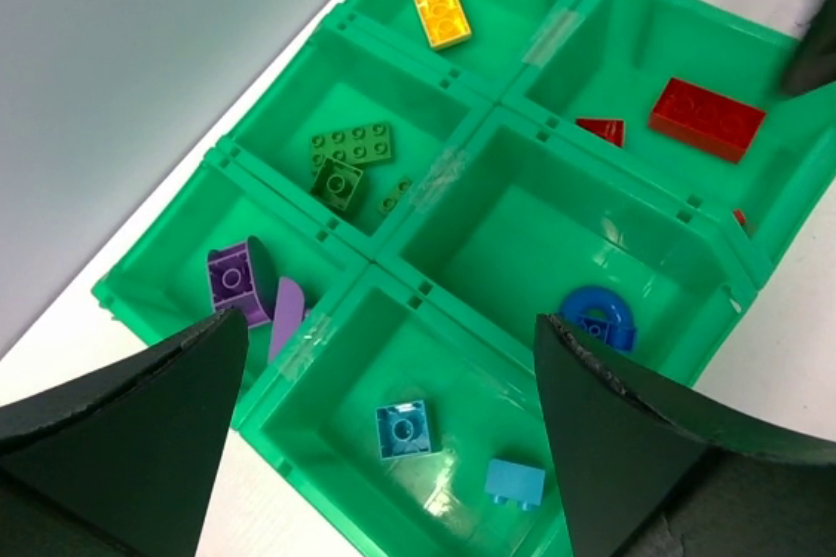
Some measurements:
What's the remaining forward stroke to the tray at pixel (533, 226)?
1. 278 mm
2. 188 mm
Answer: 2
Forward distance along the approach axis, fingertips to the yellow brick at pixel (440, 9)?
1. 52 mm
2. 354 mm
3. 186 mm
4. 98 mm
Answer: 2
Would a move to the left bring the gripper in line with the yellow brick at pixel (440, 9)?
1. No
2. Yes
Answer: 1
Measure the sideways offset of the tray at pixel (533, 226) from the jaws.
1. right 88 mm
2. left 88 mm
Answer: 1
